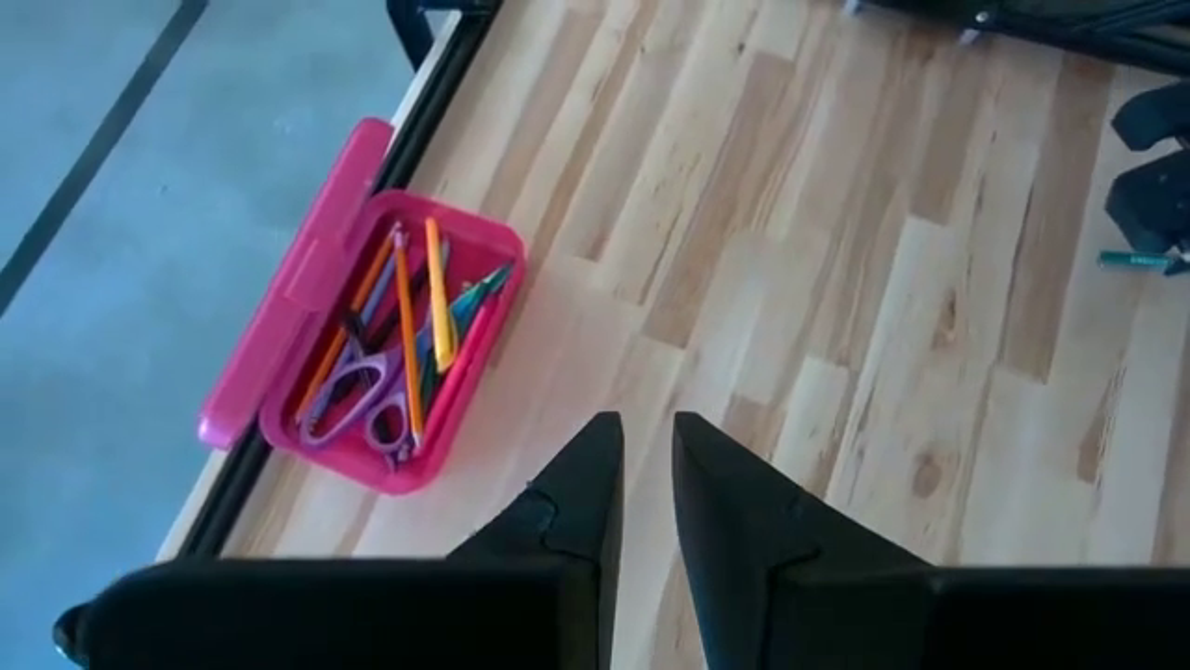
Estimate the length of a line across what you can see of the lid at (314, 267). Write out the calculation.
True size ≈ 21.5 cm
Endpoints: (217, 445), (391, 127)
Size in the image = √((391 − 217)² + (445 − 127)²) = 362 px
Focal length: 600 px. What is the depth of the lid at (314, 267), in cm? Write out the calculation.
Distance from the camera = focal length × true size ÷ size in the image = 600 × 21.5 ÷ 362 = 35.6 cm
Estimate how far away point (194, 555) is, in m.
0.443
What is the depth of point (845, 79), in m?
0.535
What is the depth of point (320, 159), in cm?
150.5
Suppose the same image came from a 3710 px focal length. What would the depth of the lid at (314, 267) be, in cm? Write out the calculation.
Distance from the camera = focal length × true size ÷ size in the image = 3710 × 21.5 ÷ 362 = 220.3 cm
